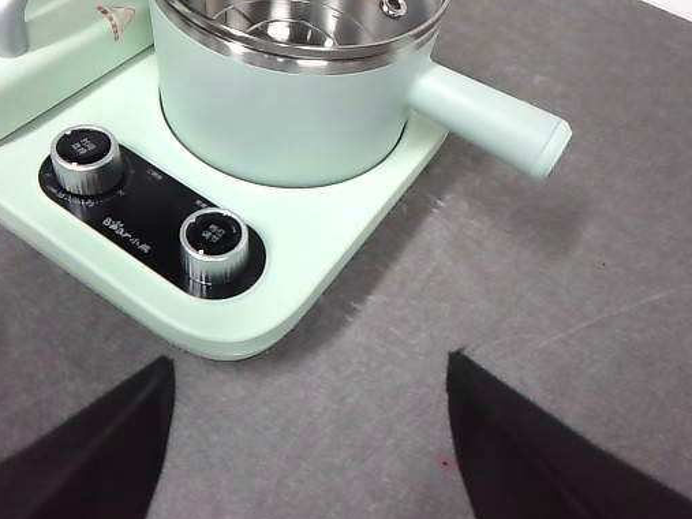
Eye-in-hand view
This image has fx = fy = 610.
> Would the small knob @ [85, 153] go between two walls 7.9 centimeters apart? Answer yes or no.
Yes
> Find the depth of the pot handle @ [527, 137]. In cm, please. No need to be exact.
30 centimeters
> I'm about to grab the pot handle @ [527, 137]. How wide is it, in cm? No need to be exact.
3 centimeters
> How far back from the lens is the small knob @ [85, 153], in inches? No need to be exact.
12 inches
